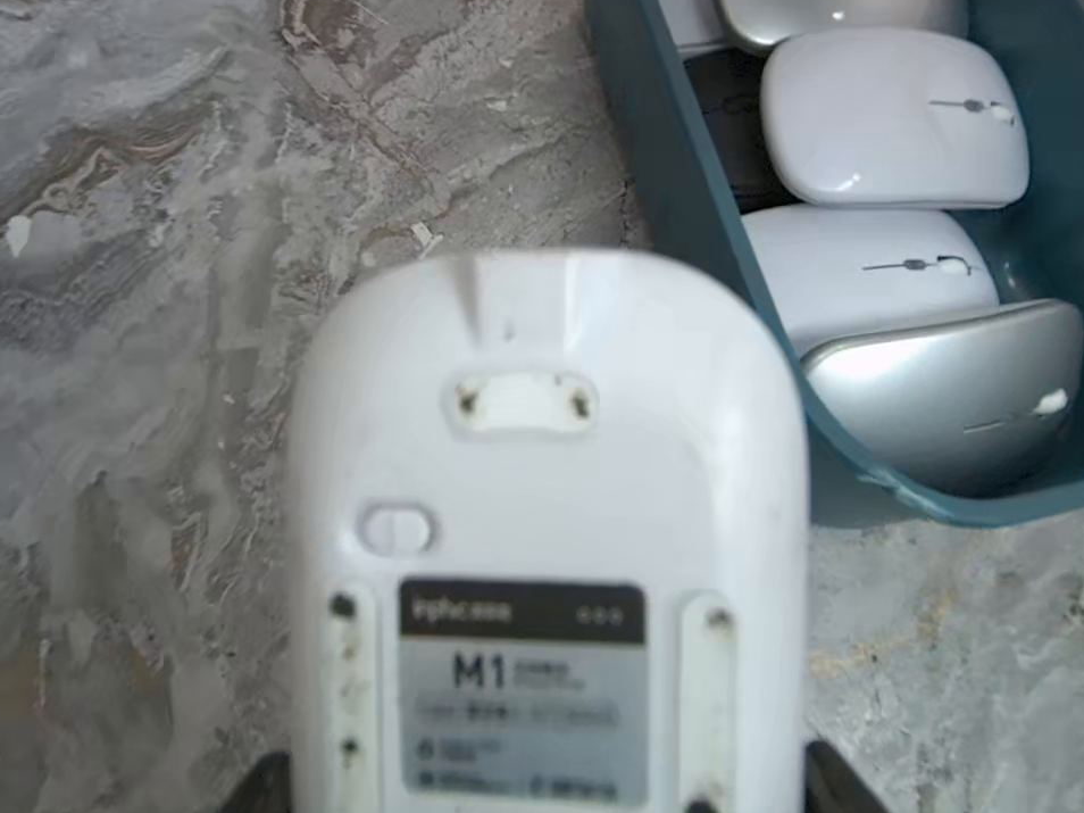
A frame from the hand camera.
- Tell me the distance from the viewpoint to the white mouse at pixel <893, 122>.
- 0.244 m.
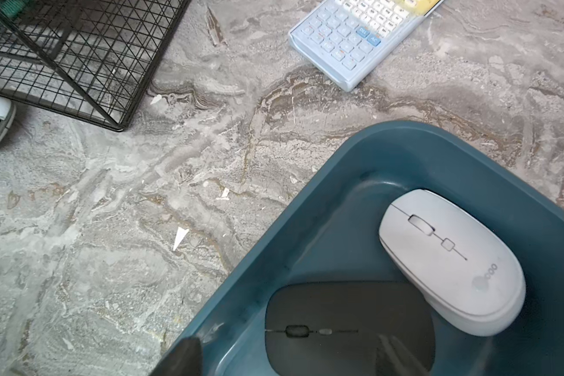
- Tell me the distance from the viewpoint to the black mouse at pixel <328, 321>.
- 0.189 m.
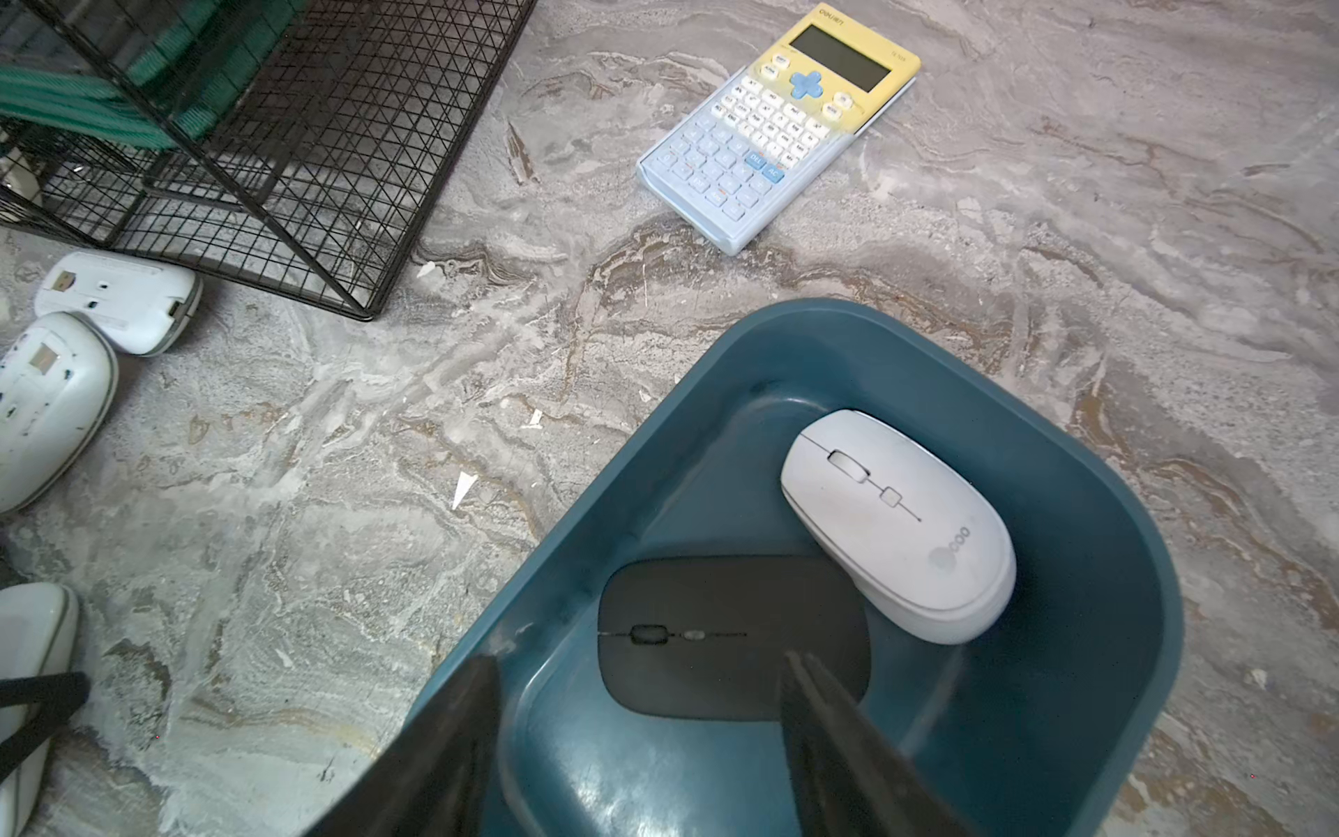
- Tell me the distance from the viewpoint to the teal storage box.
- 0.164 m.
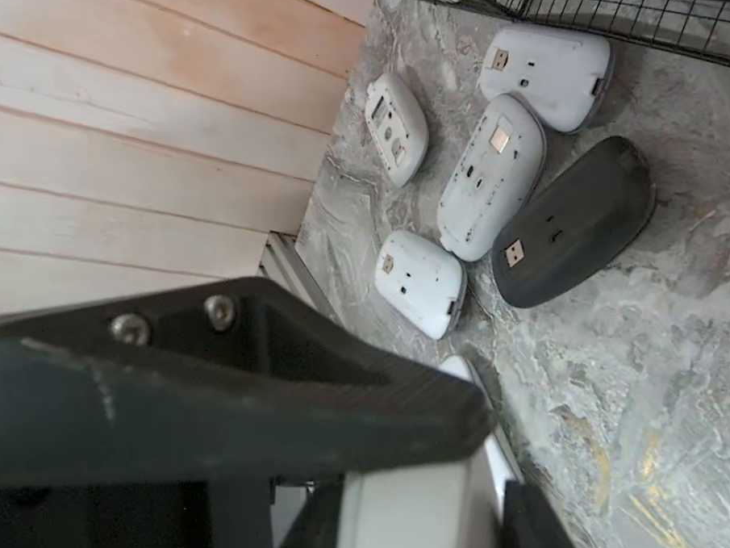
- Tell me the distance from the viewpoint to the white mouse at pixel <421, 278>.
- 0.396 m.
